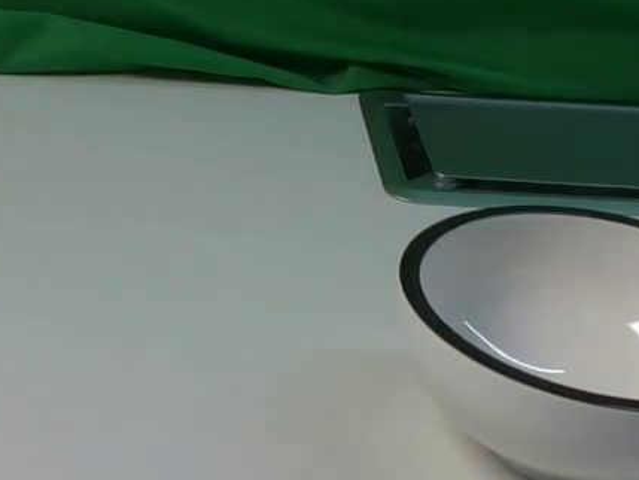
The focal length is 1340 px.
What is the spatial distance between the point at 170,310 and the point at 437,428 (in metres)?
0.103

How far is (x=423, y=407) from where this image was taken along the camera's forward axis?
1.380 ft

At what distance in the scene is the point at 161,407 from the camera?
1.328 feet

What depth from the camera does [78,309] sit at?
1.469 feet

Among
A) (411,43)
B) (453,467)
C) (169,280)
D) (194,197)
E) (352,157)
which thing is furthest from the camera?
(411,43)

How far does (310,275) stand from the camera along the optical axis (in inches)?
19.22

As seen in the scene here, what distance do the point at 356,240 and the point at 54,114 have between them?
0.161 meters

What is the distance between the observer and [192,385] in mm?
416

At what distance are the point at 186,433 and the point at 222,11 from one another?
30.0cm

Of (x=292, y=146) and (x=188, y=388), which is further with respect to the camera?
(x=292, y=146)

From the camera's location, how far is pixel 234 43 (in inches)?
25.65

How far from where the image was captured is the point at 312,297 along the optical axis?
0.473 meters

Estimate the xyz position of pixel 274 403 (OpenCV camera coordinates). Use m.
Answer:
(-0.014, 0.050, 0.413)

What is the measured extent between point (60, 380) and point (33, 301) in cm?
4.9

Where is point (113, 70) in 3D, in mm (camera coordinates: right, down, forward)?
(-98, -81, 639)

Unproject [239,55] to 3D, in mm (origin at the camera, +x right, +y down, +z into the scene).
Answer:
(-39, -89, 653)

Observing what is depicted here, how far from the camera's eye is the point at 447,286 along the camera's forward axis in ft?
1.318

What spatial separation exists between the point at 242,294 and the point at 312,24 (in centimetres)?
21.7

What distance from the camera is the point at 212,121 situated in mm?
602

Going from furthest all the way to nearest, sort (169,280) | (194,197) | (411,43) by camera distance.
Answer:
(411,43) > (194,197) > (169,280)

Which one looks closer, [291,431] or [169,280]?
[291,431]

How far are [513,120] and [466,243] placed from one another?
23.0 cm
